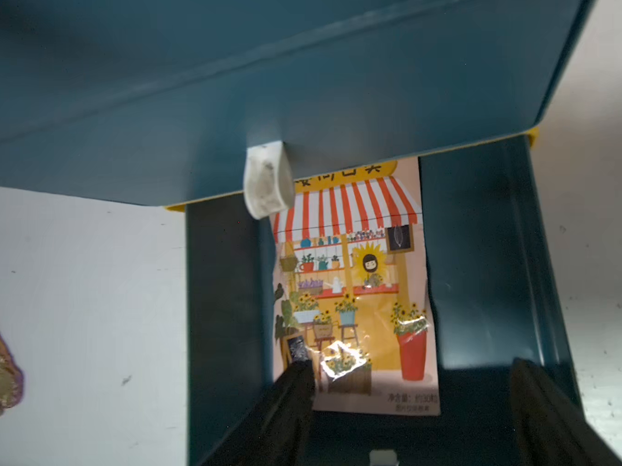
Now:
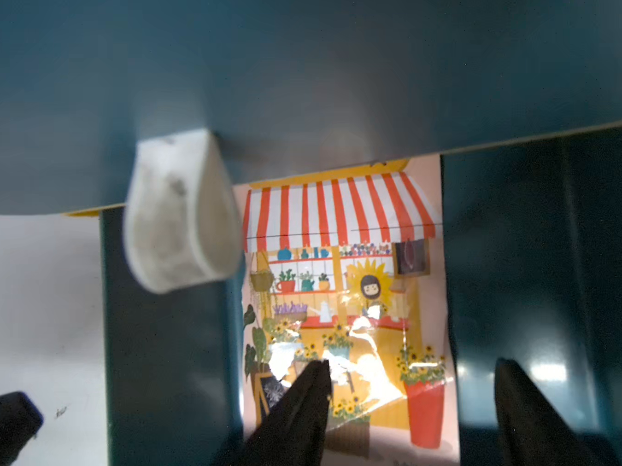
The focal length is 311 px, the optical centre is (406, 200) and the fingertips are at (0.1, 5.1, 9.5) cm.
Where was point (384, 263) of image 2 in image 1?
[380, 244]
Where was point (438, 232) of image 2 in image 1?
[419, 219]
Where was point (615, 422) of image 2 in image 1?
[554, 357]
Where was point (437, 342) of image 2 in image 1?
[419, 299]
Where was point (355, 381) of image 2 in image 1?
[360, 337]
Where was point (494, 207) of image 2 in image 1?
[459, 200]
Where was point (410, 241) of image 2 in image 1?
[398, 226]
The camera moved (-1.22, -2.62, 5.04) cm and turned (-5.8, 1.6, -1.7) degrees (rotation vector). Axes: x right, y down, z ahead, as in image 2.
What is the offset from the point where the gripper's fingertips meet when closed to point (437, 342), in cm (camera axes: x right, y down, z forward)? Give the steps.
Same point in image 1: (419, 299)
Lens distortion: small
Without the rotation = (419, 299) rotated by (5.8, -1.6, 1.7) degrees = (408, 265)
Shift in y = 265 - 342 = -77 px
Pixels from centre = 265 - 200 = 65 px
Depth = (focal length * move down - pixels from centre * move ahead) / shift = (311 * (-2.62) - 65 * 5.04) / (-77) = (-814.82 - 327.6) / (-77) = -1142.42 / (-77) = 14.8 cm
Right of the camera ≈ 1.5 cm
Down from the camera ≈ 6.3 cm
Offset = (right, down, depth) - fingertips = (1.5, 6.3, 14.8) - (0.1, 5.1, 9.5) = (1.4, 1.2, 5.3) cm
Between the fingers? no
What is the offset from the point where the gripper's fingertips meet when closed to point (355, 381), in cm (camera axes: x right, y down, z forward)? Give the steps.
Same point in image 1: (360, 337)
Lens distortion: small
Without the rotation = (360, 337) rotated by (5.8, -1.6, 1.7) degrees = (350, 300)
Shift in y = 300 - 381 = -81 px
Pixels from centre = 300 - 200 = 100 px
Depth = (focal length * move down - pixels from centre * move ahead) / shift = (311 * (-2.62) - 100 * 5.04) / (-81) = (-814.82 - 504) / (-81) = -1318.82 / (-81) = 16.3 cm
Right of the camera ≈ -2.7 cm
Down from the camera ≈ 8.9 cm
Offset = (right, down, depth) - fingertips = (-2.7, 8.9, 16.3) - (0.1, 5.1, 9.5) = (-2.8, 3.8, 6.8) cm
Between the fingers? no
